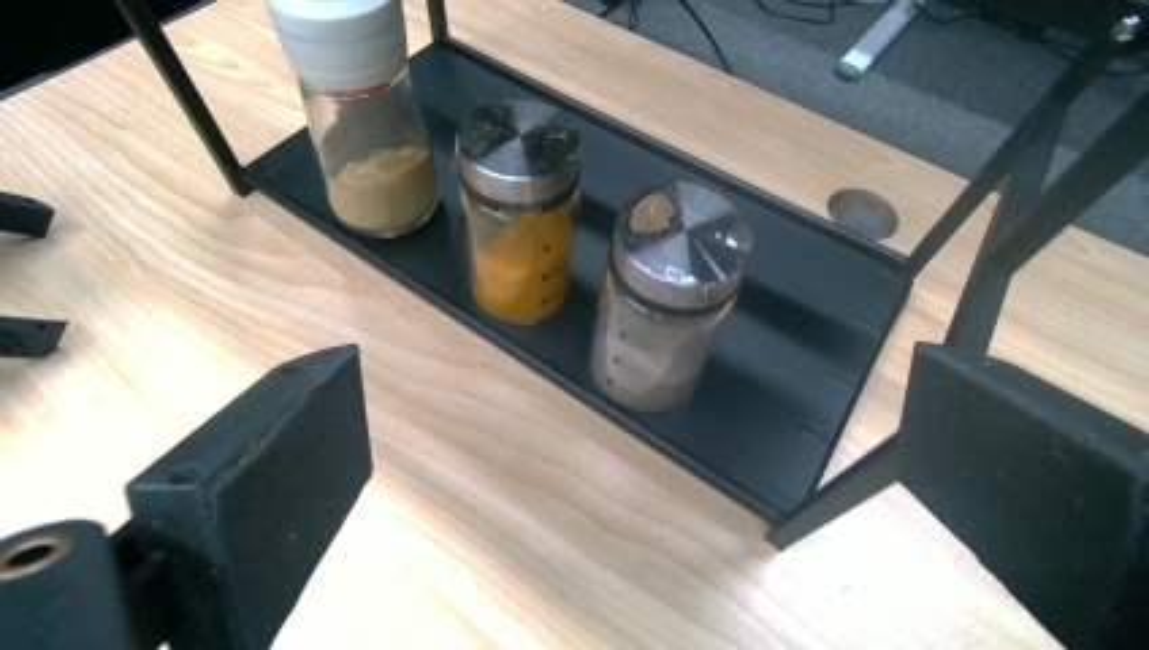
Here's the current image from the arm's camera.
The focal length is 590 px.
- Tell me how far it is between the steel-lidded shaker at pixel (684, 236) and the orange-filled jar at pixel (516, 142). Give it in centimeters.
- Approximately 8.5 centimetres
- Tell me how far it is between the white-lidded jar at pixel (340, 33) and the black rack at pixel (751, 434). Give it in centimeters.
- Approximately 27.4 centimetres
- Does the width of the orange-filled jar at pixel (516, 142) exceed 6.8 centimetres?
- Nope
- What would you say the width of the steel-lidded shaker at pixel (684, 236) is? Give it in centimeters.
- Approximately 5.1 centimetres
